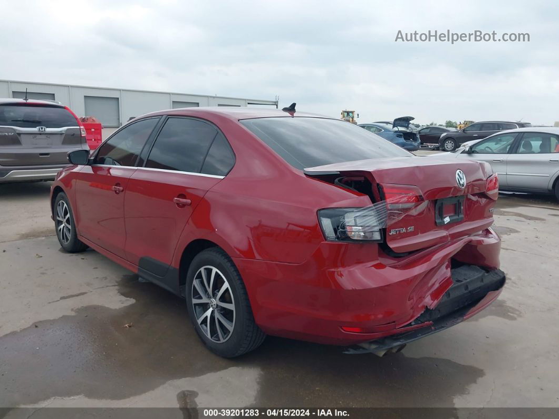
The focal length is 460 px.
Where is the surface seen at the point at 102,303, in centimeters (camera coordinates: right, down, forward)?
(-148, 78, 384)

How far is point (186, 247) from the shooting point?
3.16 m

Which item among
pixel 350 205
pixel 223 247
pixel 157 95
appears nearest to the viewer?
pixel 350 205

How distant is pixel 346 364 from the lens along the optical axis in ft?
9.87

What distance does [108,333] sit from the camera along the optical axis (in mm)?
3326

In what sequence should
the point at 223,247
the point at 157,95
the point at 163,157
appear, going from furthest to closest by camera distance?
the point at 157,95, the point at 163,157, the point at 223,247

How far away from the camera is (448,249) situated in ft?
8.79

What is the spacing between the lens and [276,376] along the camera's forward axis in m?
2.85

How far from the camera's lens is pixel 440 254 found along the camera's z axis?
261 cm

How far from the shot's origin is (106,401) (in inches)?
101

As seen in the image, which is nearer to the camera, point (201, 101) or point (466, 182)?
point (466, 182)

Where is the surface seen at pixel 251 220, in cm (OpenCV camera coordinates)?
(-16, 6, 267)

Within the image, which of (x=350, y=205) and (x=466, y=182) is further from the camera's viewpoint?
(x=466, y=182)

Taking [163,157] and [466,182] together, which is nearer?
[466,182]

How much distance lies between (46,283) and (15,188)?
648 cm

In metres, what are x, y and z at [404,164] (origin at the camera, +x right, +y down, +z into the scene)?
(0.72, -0.26, 2.63)

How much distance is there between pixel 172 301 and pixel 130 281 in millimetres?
639

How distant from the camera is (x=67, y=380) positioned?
275cm

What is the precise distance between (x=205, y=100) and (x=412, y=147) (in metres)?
21.0

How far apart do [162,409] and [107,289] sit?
191 cm

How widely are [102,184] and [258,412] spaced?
8.61 feet

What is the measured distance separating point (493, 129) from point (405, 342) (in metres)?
20.0

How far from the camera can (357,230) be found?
2.35 m
